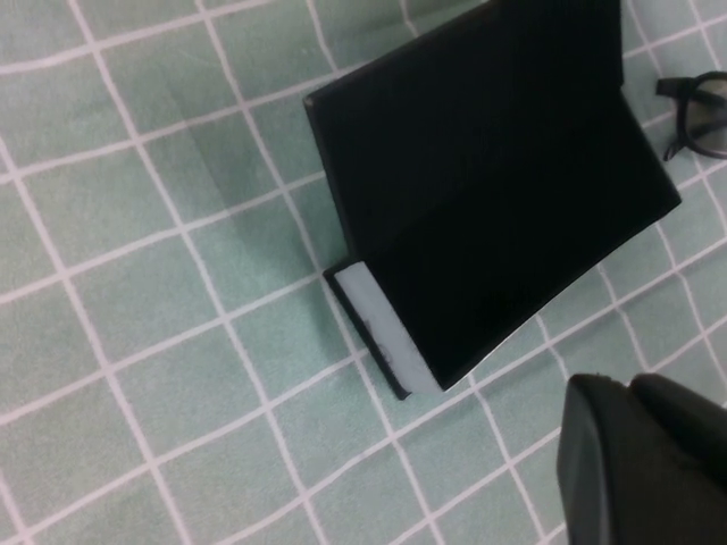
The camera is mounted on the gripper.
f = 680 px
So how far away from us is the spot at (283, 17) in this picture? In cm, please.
30.2 cm
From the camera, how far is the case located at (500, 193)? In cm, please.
29.2 cm
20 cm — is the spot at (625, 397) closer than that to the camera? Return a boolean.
true
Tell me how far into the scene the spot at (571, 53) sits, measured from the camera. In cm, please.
29.6 cm
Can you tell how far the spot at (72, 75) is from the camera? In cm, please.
26.5 cm
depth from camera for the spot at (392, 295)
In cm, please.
26.3 cm
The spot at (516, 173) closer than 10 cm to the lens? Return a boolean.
false
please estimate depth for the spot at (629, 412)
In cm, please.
9.4 cm
